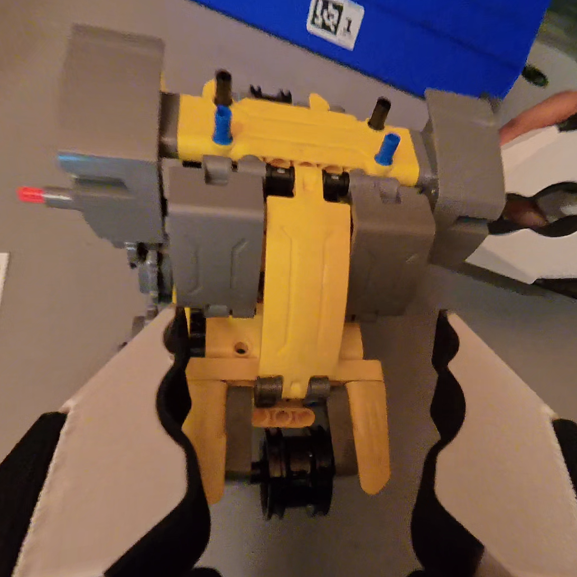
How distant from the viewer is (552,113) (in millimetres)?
208

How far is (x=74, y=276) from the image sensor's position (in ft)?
0.762

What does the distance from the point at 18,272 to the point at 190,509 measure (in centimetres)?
20.3

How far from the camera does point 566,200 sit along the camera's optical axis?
0.209 metres

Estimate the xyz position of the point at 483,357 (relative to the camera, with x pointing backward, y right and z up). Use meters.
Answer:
(-0.102, 0.050, -0.018)

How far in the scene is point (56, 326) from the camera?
215mm

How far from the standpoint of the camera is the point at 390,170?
133 mm

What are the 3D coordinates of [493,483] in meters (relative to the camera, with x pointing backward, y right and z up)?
(-0.067, 0.036, -0.035)

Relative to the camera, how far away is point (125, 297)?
0.231 metres

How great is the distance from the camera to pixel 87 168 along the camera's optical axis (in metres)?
0.114

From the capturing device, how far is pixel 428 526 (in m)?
0.068

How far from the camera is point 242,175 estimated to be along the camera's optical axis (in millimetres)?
119

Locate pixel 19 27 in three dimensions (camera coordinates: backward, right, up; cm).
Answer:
(-33.2, -17.7, 16.8)
